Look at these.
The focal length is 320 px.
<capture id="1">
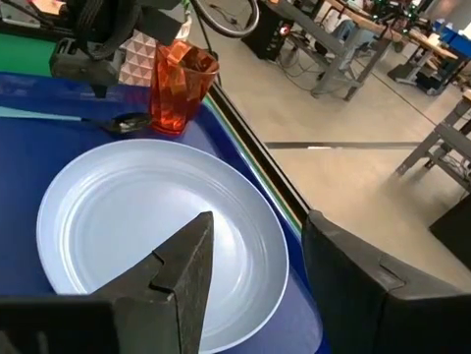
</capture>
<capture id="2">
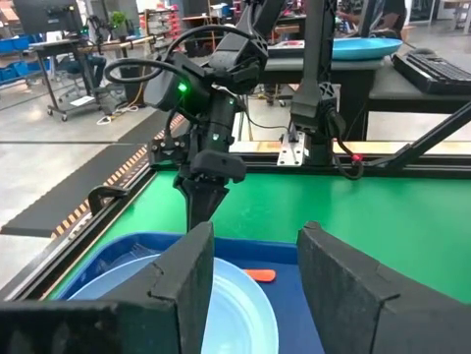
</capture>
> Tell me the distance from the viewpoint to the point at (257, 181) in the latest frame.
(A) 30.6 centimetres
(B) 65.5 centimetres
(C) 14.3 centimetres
(B) 65.5 centimetres
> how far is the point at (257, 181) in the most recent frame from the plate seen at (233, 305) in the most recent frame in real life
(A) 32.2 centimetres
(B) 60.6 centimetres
(A) 32.2 centimetres
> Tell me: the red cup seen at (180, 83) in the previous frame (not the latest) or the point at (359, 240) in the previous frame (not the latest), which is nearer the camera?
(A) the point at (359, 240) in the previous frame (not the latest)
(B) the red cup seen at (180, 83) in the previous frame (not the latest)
(A) the point at (359, 240) in the previous frame (not the latest)
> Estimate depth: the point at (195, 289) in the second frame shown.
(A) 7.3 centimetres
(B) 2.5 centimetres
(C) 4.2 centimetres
(A) 7.3 centimetres
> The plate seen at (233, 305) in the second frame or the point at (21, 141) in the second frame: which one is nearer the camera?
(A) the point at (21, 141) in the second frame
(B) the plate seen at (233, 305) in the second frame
(B) the plate seen at (233, 305) in the second frame
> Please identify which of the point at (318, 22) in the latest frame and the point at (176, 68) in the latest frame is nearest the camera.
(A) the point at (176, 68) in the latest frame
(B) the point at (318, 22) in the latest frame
(A) the point at (176, 68) in the latest frame
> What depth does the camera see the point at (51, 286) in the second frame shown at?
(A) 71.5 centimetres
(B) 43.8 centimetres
(B) 43.8 centimetres
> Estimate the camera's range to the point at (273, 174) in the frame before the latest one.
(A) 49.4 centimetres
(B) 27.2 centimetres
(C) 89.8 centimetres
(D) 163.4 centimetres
(A) 49.4 centimetres
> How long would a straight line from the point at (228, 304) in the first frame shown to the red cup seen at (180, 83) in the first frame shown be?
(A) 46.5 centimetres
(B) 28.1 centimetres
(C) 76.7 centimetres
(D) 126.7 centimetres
(B) 28.1 centimetres
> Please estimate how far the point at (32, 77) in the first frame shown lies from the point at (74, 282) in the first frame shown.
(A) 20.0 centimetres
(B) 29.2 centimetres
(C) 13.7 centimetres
(B) 29.2 centimetres
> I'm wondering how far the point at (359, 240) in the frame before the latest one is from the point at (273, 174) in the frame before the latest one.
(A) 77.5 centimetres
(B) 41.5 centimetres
(B) 41.5 centimetres
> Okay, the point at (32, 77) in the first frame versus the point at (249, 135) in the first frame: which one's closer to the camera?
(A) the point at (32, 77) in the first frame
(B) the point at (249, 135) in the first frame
(A) the point at (32, 77) in the first frame
